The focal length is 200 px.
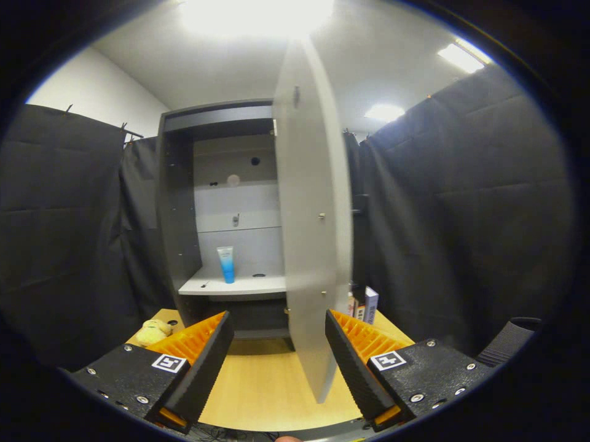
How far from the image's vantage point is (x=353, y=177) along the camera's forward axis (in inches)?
49.89

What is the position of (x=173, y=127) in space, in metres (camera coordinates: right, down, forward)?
(-0.387, -0.352, 0.483)

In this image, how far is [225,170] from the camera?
2.458ft

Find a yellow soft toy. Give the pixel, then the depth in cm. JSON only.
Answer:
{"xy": [154, 332], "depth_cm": 48.4}

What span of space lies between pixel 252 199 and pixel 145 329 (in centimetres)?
76.6

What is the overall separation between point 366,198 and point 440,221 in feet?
1.844

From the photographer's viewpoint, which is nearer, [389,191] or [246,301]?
[246,301]

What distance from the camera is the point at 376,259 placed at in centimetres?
111.4

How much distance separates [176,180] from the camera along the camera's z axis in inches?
22.51

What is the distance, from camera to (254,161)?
0.771 meters

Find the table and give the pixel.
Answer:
[263,387]

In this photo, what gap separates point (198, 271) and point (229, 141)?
620 mm

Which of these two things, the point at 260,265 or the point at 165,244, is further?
the point at 260,265

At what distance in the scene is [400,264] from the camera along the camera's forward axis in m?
0.955

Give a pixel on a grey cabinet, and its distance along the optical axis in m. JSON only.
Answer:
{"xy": [177, 202], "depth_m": 0.573}

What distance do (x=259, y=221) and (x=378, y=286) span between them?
853 mm

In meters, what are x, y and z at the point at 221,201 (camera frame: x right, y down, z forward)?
(-0.291, -0.089, 0.748)

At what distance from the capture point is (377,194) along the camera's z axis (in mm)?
1153

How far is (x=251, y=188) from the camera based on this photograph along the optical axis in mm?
771

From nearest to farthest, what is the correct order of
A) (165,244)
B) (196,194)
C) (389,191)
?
(165,244) → (196,194) → (389,191)
